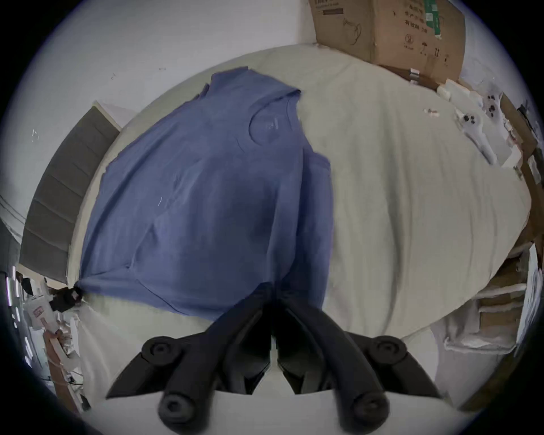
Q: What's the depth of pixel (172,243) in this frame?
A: Roughly 16.0 cm from the viewpoint.
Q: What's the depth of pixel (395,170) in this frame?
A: Roughly 13.3 cm from the viewpoint.
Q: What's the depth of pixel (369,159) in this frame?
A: Roughly 14.5 cm from the viewpoint.
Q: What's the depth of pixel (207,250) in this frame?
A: Roughly 14.8 cm from the viewpoint.
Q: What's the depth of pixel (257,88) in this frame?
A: Roughly 26.2 cm from the viewpoint.
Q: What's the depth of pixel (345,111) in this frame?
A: Roughly 18.5 cm from the viewpoint.
